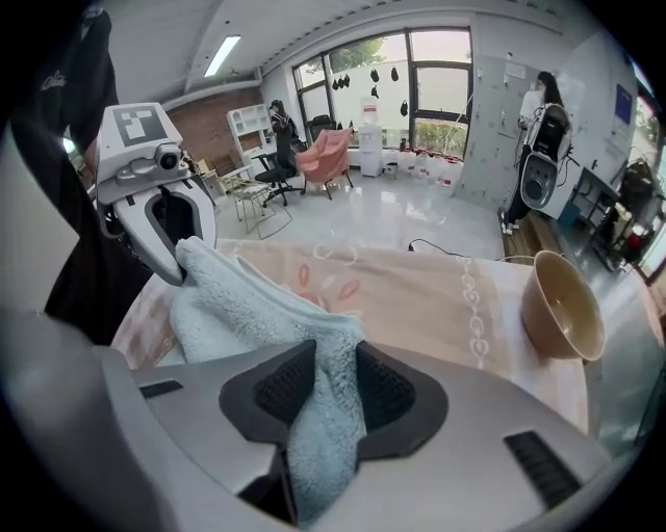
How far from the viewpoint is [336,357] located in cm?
9.5

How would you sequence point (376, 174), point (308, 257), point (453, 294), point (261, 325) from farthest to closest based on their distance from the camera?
point (376, 174), point (308, 257), point (453, 294), point (261, 325)

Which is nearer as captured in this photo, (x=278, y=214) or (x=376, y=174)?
(x=278, y=214)

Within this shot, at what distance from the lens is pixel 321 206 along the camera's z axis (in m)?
1.947

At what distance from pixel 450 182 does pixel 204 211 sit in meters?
2.525

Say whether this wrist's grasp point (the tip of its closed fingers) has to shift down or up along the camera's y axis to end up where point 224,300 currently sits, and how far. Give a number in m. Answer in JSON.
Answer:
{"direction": "up", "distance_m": 0.024}

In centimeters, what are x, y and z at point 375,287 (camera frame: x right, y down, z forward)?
(3.9, 2.3, 15.5)

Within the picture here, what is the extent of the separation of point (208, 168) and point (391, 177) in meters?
3.945

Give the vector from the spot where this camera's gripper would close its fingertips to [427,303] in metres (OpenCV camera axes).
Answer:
(0.094, -0.015, 0.028)

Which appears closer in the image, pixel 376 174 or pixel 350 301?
pixel 350 301

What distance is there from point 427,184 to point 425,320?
259.7 centimetres

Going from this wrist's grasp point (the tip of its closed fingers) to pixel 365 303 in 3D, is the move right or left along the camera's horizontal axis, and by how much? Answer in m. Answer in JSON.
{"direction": "right", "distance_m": 0.035}

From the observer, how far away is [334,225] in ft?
5.333

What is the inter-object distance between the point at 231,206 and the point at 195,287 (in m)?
3.123

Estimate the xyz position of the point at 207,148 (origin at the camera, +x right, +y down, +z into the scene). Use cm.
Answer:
(-291.3, -264.1, 245.6)

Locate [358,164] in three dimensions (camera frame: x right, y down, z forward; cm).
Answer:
(40.1, -179.5, 252.9)

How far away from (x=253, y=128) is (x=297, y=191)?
8.796ft

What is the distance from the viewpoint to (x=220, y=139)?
2558 millimetres

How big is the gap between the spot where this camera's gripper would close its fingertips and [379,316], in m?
0.054

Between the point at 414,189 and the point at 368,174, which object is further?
the point at 368,174

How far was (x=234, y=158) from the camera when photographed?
9.935 ft

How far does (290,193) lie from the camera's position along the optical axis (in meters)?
2.357

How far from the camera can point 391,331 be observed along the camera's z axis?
123 millimetres

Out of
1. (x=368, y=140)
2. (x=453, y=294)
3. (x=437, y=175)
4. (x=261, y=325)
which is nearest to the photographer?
(x=261, y=325)

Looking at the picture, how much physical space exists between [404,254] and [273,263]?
0.165 m

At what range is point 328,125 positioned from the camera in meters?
2.405

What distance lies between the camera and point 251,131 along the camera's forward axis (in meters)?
2.915
